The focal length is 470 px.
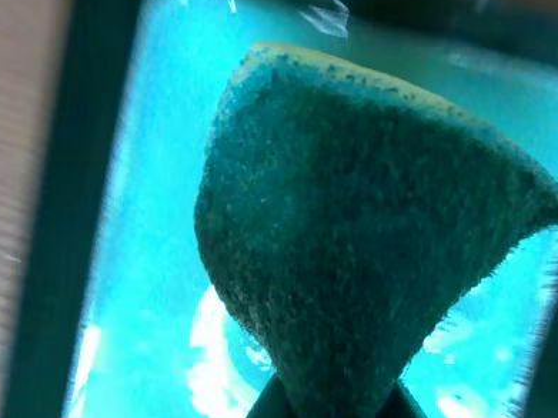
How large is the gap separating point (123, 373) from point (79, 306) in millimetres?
33

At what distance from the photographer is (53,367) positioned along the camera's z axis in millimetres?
203

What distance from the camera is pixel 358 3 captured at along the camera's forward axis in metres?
0.17

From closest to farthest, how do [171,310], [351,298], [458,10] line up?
1. [351,298]
2. [458,10]
3. [171,310]

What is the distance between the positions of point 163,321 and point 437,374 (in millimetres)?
111

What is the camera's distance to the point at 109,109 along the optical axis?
187mm

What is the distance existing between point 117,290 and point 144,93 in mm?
77

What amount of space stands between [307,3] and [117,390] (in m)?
0.17

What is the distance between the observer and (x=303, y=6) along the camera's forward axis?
169 mm

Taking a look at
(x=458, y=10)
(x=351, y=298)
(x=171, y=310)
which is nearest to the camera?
(x=351, y=298)

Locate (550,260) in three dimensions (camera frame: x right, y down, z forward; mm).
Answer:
(103, 20, 165)

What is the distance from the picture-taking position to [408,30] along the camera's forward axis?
6.51 inches

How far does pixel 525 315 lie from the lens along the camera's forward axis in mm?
168

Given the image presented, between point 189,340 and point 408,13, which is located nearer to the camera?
point 408,13

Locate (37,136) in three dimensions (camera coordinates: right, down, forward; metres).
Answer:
(-0.094, -0.029, 0.193)

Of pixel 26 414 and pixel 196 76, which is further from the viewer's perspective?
pixel 26 414

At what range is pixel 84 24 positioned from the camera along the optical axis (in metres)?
0.18

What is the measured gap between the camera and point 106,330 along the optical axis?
194 mm

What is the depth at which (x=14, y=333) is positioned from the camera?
205mm

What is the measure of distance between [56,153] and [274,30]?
98 mm

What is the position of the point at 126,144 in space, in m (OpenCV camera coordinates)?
(-0.057, -0.024, 0.184)

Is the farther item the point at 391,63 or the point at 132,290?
the point at 132,290

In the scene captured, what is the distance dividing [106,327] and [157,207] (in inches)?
2.11
